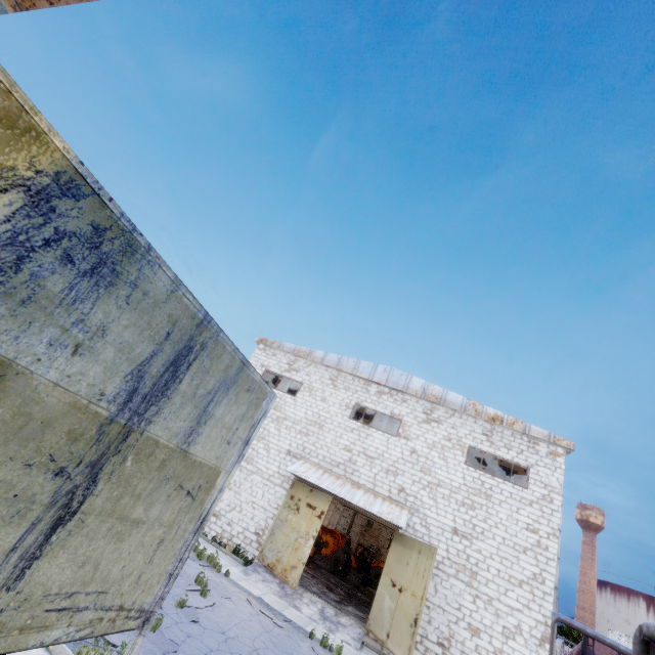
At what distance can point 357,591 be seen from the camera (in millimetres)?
22281

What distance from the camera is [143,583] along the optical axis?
2.09 m

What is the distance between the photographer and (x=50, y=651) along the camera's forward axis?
4.88 m

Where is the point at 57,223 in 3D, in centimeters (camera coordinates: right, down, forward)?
(-106, -41, 129)

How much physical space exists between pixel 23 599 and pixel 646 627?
19.8 m

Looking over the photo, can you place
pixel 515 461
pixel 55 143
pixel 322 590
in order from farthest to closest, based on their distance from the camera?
1. pixel 322 590
2. pixel 515 461
3. pixel 55 143

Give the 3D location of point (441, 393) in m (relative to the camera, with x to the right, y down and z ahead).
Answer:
(6.47, 3.74, 18.58)

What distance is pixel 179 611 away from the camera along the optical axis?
806 cm

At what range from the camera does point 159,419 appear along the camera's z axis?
1.92 meters

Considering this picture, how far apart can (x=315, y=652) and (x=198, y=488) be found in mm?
11492

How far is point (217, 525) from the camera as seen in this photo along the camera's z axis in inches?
664

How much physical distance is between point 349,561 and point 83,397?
28.8 metres

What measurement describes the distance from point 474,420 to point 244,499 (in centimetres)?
1305

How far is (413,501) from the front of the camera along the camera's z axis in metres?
16.0

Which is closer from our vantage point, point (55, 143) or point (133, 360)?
point (55, 143)

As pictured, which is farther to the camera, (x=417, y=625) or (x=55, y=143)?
(x=417, y=625)

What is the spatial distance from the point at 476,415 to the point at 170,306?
738 inches

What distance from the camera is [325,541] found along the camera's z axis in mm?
32812

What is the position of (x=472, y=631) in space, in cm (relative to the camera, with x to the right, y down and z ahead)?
(582, 1225, 1317)

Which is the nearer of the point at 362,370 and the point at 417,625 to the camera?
the point at 417,625

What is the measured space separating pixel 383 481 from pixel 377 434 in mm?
2404

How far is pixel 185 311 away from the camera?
192 centimetres

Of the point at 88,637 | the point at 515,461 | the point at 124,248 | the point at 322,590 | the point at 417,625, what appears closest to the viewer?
the point at 124,248
